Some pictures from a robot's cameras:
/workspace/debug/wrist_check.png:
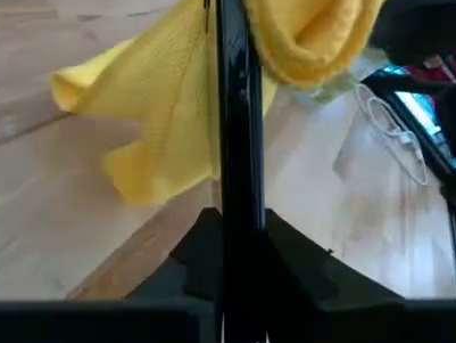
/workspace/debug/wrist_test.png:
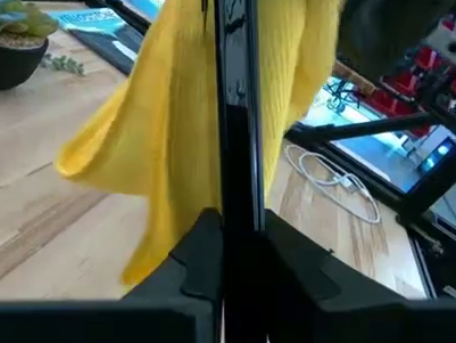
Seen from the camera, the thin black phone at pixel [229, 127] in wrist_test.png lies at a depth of 4 in.
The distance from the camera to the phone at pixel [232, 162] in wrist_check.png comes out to 3 in.
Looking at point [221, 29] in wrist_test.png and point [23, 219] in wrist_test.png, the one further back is point [23, 219] in wrist_test.png.
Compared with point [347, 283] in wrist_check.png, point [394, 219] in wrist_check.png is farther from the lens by 17 in.
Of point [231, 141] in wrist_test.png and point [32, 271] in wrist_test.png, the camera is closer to point [231, 141] in wrist_test.png.
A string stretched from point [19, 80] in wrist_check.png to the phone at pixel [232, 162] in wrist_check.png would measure 7 in.
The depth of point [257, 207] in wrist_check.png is 3 in.
